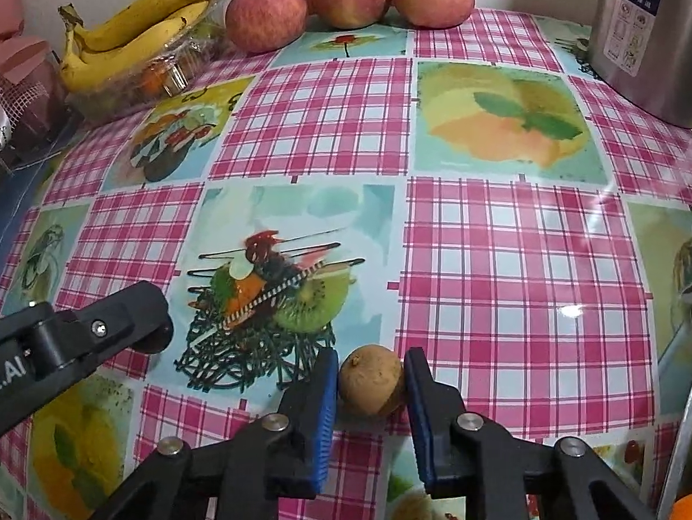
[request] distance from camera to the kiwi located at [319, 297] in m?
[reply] ~0.147 meters
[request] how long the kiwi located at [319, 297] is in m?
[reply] ~0.037 meters
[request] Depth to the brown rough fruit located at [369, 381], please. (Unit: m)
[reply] ~0.107 meters
